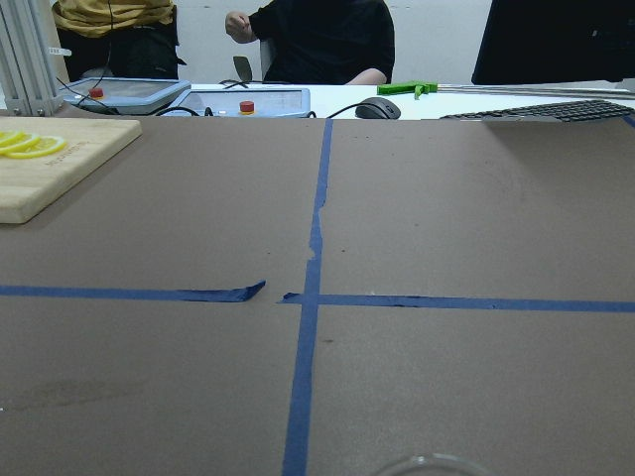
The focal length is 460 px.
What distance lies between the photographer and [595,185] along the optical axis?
0.447 m

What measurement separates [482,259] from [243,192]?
0.220 meters

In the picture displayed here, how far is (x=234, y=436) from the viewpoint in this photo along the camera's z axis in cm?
20.6

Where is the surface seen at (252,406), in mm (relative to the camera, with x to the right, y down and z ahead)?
(-32, 82, 220)

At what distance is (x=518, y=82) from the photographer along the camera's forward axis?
0.678 m

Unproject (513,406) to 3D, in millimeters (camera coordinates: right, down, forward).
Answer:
(94, 82, 221)

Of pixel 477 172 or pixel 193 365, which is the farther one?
pixel 477 172

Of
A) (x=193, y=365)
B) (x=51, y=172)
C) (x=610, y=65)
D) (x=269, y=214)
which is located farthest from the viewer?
(x=610, y=65)

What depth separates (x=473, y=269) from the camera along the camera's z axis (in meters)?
0.322

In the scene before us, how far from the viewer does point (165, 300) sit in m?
0.289

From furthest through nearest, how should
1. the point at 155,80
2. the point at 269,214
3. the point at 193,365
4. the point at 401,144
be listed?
1. the point at 155,80
2. the point at 401,144
3. the point at 269,214
4. the point at 193,365

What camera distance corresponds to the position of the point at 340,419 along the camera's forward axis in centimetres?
21.3

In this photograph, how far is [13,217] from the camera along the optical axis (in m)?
0.368

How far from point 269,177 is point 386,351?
25.8 cm

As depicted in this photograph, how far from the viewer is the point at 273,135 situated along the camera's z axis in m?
0.572

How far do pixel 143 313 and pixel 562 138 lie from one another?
0.530 m

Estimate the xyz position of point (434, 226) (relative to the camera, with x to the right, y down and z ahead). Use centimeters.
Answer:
(9.4, -0.8, 37.5)

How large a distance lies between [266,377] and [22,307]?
16.5 cm

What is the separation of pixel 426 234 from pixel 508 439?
0.601 ft

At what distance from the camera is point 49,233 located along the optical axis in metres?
0.360

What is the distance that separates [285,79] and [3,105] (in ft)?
3.890

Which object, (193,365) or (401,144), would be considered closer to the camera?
(193,365)

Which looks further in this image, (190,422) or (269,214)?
(269,214)
